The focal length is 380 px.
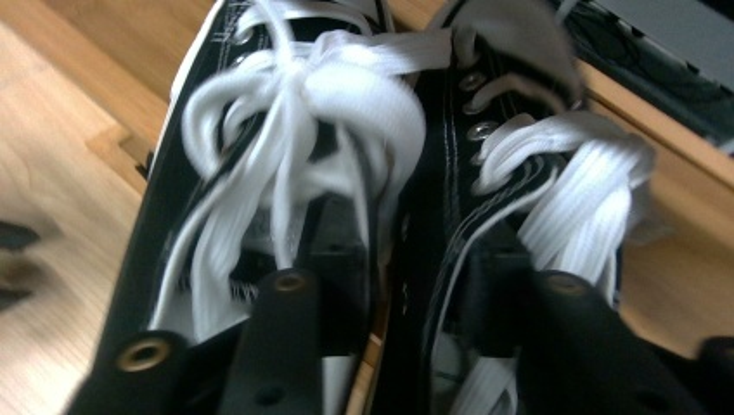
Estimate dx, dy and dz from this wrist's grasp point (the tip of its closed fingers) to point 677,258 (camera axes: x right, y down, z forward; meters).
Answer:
(0.158, 0.019, 0.087)

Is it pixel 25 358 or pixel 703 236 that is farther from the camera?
pixel 25 358

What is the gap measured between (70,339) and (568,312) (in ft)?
1.167

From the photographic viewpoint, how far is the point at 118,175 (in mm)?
351

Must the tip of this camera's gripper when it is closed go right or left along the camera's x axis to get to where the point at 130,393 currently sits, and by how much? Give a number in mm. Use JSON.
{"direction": "left", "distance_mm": 41}

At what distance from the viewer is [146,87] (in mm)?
176

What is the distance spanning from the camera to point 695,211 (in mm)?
215

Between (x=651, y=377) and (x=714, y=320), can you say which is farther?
(x=714, y=320)

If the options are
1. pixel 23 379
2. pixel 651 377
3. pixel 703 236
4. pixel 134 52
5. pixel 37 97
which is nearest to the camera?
pixel 651 377

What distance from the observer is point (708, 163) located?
22.8 cm

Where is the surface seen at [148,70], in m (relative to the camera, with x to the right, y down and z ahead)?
(-0.106, -0.068, 0.182)

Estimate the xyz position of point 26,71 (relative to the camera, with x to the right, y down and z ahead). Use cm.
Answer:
(-34.4, -13.9, 38.0)

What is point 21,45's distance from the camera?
0.391 metres

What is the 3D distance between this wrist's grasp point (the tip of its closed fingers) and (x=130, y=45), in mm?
173

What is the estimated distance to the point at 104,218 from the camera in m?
0.332

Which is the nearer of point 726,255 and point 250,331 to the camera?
point 250,331

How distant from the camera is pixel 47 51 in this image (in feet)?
0.574

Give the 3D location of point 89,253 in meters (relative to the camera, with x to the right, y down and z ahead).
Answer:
(-0.235, 0.038, 0.318)

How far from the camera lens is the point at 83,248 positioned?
31.9cm

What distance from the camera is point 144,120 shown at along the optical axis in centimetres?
16.7

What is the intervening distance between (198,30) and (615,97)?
0.846ft

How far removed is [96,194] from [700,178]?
0.462 m

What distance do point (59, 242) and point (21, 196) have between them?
59mm

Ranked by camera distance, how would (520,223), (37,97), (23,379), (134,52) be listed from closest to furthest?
(520,223)
(134,52)
(23,379)
(37,97)

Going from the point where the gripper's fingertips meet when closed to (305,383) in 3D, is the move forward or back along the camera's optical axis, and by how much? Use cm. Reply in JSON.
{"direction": "back", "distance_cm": 6.1}

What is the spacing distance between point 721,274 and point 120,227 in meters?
0.429
